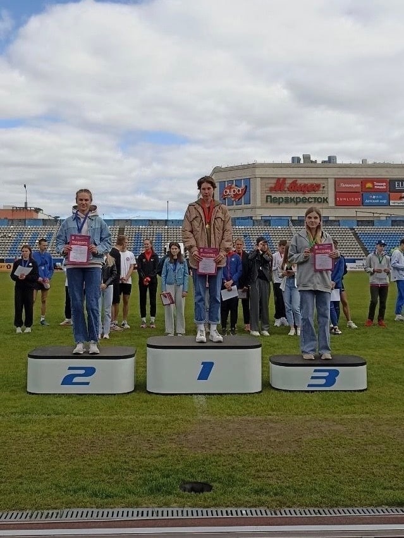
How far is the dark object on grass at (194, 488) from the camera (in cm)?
362.3
